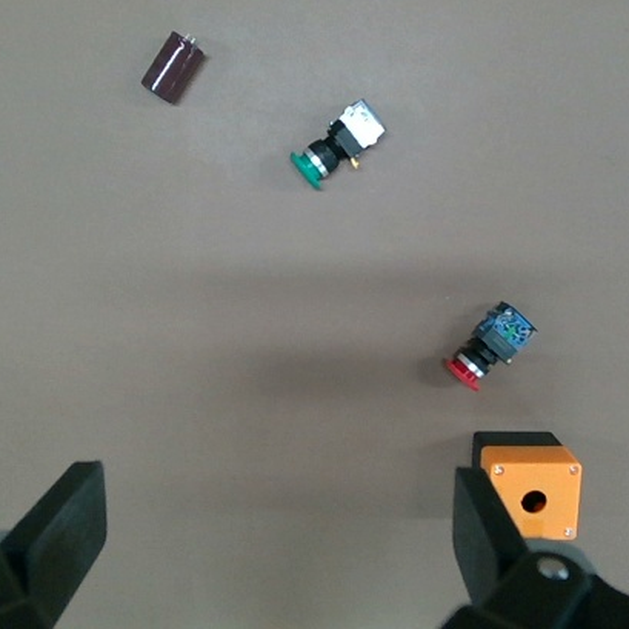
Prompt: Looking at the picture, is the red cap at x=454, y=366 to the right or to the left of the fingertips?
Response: right

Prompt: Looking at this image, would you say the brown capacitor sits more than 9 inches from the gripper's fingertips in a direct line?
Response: Yep

